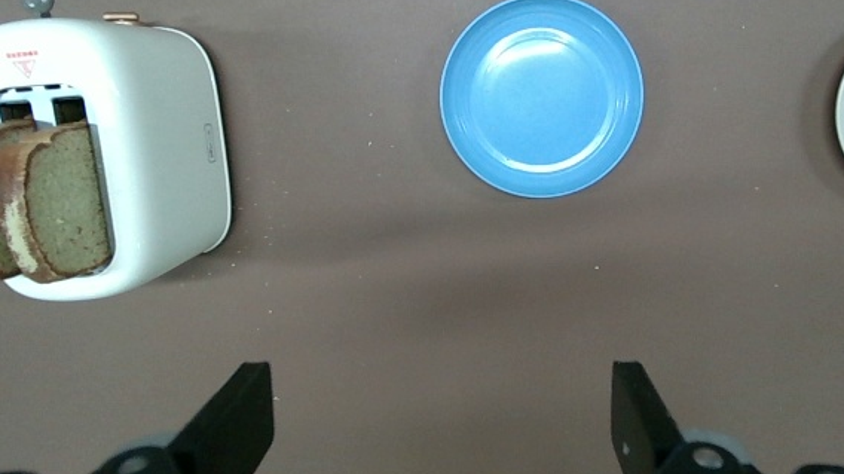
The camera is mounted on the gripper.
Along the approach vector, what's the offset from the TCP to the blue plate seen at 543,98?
16.7 inches
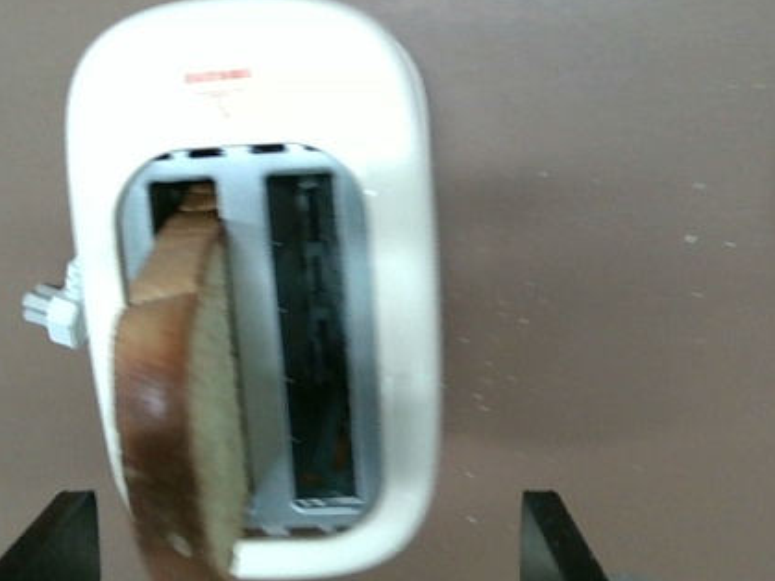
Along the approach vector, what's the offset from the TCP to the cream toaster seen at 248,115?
3.2 inches
